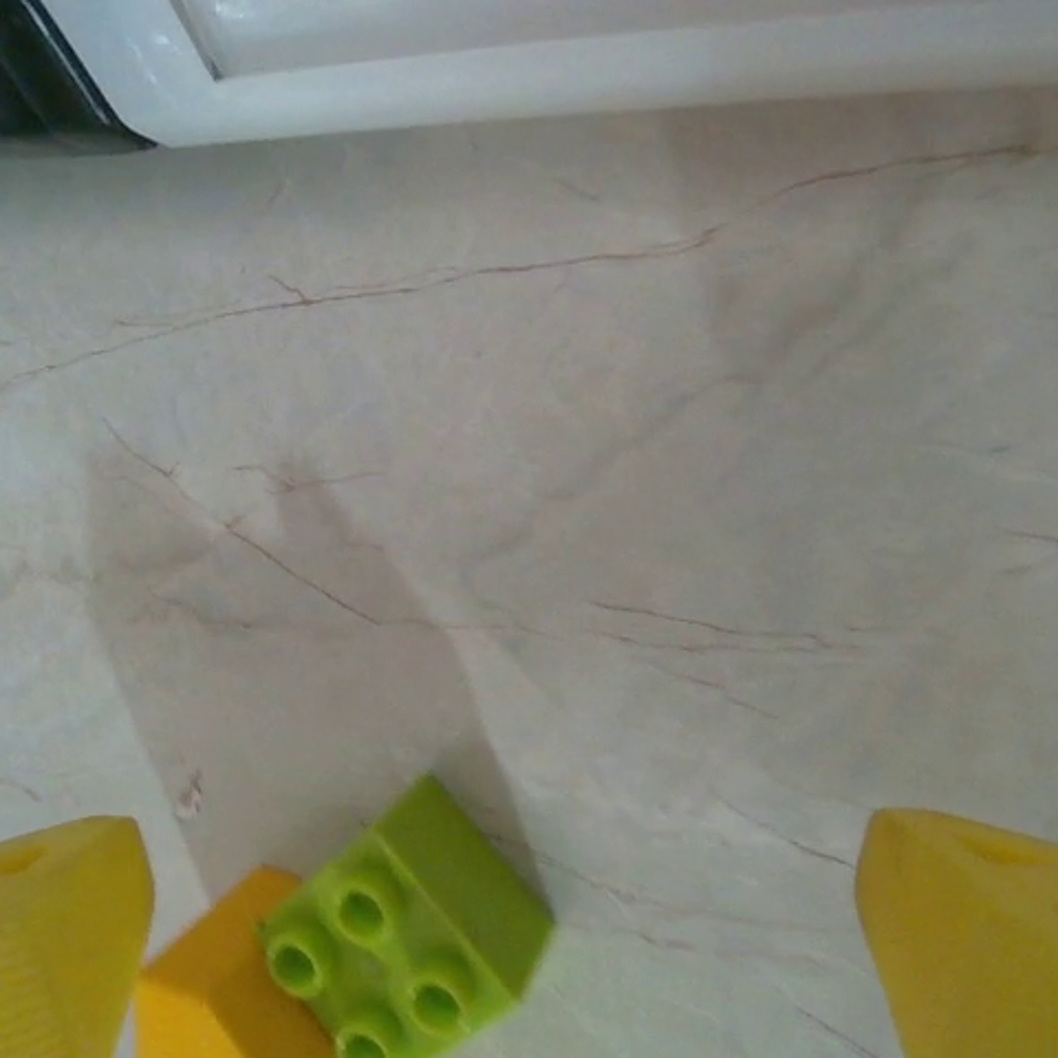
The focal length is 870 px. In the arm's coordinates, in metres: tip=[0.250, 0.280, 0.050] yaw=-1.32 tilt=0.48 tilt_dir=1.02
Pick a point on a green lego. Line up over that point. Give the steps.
Green lego: at (413, 942)
Where the gripper would land: (588, 739)
Gap right in the picture ~ -0.021 m
Gap up in the picture ~ -0.025 m
Picture right, in the arm's axes = (cos(yaw), sin(yaw)) = (cos(-1.32), sin(-1.32)) = (0.248, -0.969)
Picture up, in the arm's axes = (-sin(yaw), cos(yaw)) = (0.969, 0.248)
Move = gap right * picture right + gap up * picture up = -0.021 * (0.248, -0.969) + (-0.025) * (0.969, 0.248) = (-0.029, 0.014) m
New position = tip + move = (0.250, 0.280) + (-0.029, 0.014) = (0.221, 0.294) m
Distance to move = sqrt((-0.029)**2 + 0.014**2) = 0.032 m
Lined up to begin with (within 0.02 m)? 0.032 >= 0.02, so no
